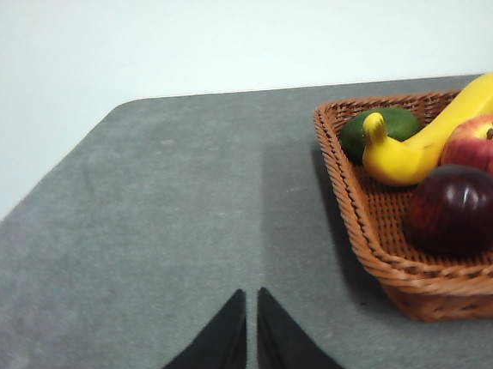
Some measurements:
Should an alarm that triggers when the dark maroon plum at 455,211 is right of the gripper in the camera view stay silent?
No.
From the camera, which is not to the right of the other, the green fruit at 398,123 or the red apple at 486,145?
The green fruit.
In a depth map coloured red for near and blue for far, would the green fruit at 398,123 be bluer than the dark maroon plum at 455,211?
Yes.
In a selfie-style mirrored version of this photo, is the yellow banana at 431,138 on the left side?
Yes.
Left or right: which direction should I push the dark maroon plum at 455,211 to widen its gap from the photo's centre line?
Right.
